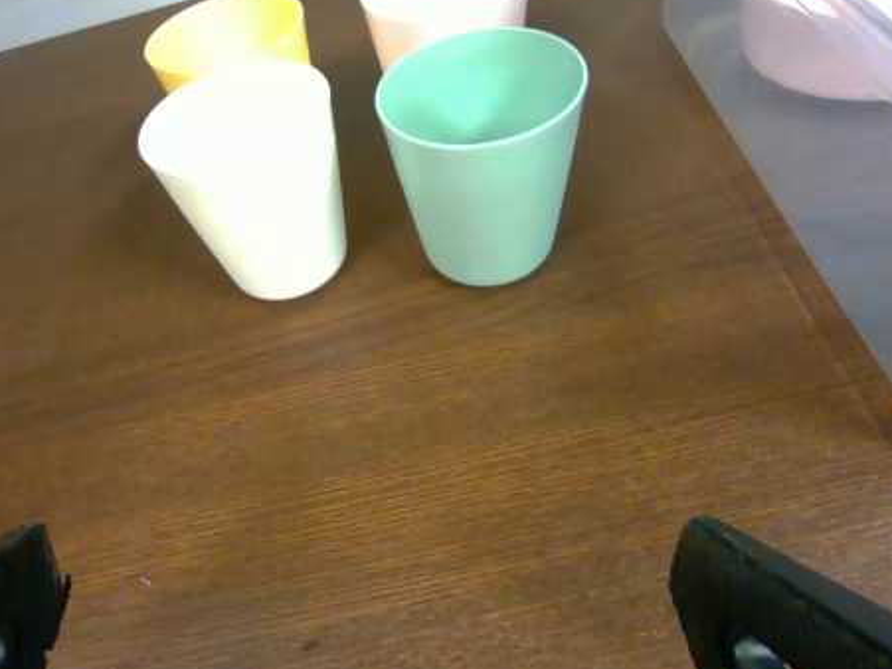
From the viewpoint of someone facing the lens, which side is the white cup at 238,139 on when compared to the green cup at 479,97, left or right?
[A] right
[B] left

A

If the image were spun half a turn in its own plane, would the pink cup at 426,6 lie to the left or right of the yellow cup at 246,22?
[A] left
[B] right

A

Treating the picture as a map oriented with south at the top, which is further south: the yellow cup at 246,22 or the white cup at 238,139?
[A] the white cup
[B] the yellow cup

B

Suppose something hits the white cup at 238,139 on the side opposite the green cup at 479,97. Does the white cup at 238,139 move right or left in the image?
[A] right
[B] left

A

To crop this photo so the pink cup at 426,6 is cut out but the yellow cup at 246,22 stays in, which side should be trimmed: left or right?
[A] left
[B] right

B

